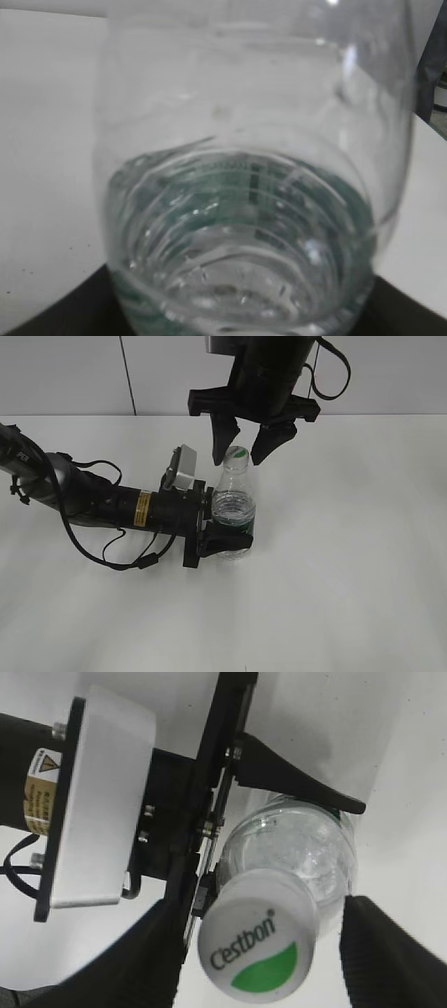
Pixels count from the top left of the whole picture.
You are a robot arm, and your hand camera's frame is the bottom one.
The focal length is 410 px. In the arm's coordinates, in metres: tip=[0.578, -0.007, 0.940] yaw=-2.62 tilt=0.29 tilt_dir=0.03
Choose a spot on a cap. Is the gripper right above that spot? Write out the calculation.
Cap: pixel (258, 936)
Going straight down, the gripper lands at: (262, 927)
Error right in the image ≈ 0.001 m
Error up in the image ≈ 0.004 m
Image right, in the arm's axes = (cos(yaw), sin(yaw)) = (cos(-2.62), sin(-2.62)) = (-0.867, -0.498)
Image up, in the arm's axes = (-sin(yaw), cos(yaw)) = (0.498, -0.867)
Move = error right × image right + error up × image up = 0.001 × (-0.867, -0.498) + 0.004 × (0.498, -0.867) = (0.001, -0.004) m
New position = tip + move = (0.578, -0.007) + (0.001, -0.004) = (0.579, -0.011) m
Length of the move = √(0.001² + (-0.004)²) = 0.004 m
Lined up (within 0.02 m)? 0.004 < 0.02, so yes
